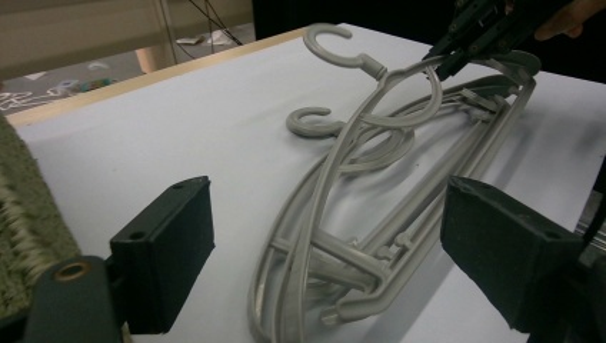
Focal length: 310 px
real distance the spot at (x=425, y=197) to the spot at (x=167, y=203): 0.24 meters
depth at the spot at (x=97, y=243): 0.23 meters
the spot at (x=15, y=182) vs the spot at (x=342, y=183) farther: the spot at (x=342, y=183)
camera-to-spot at (x=167, y=203) distance: 0.08 meters
